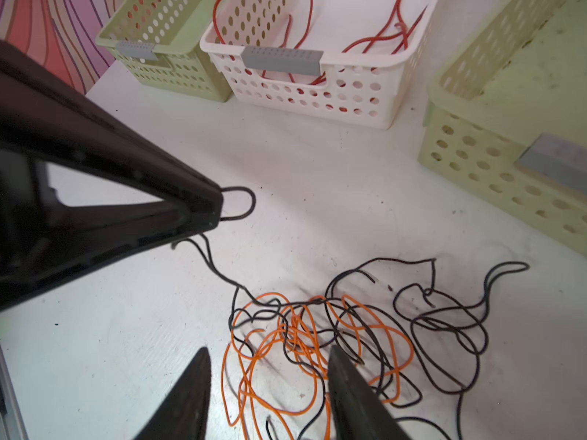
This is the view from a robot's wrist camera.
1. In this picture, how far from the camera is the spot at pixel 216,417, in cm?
~20cm
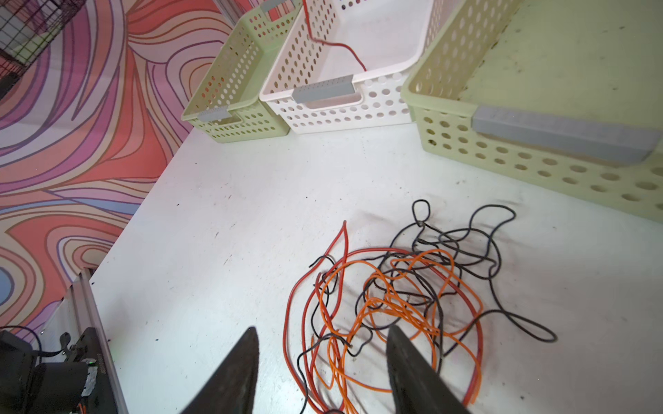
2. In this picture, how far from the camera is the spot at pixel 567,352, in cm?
~15cm
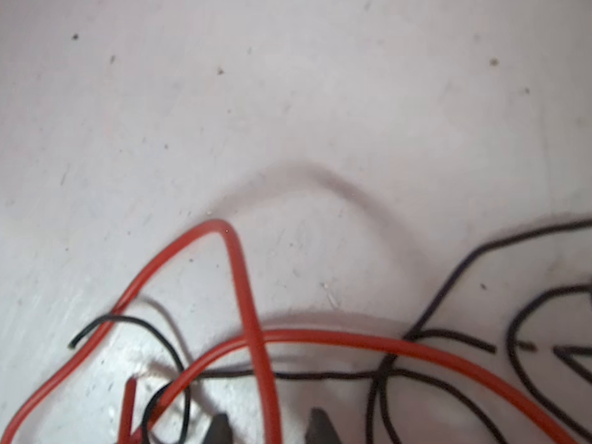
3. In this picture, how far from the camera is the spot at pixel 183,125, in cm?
~12cm
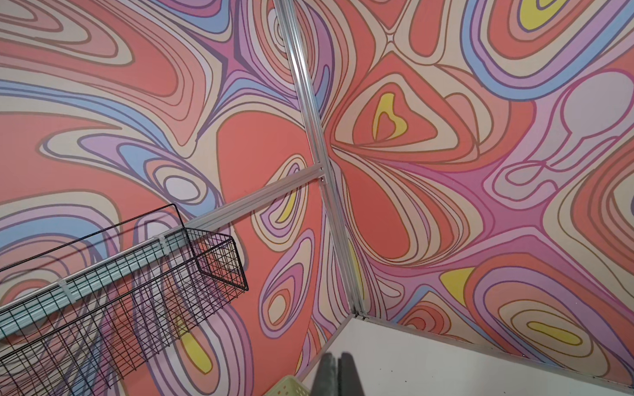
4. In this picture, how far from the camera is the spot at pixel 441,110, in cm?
~59cm
